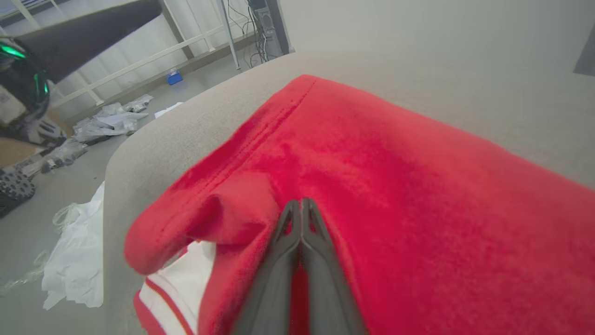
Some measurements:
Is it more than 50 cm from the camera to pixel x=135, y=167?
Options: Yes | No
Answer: No
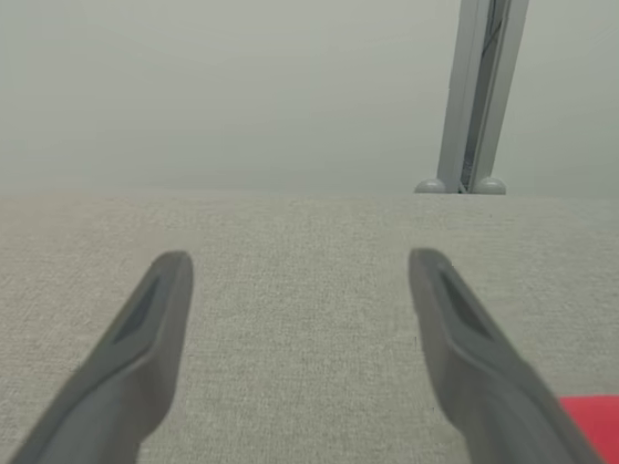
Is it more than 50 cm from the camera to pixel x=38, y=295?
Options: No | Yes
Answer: No
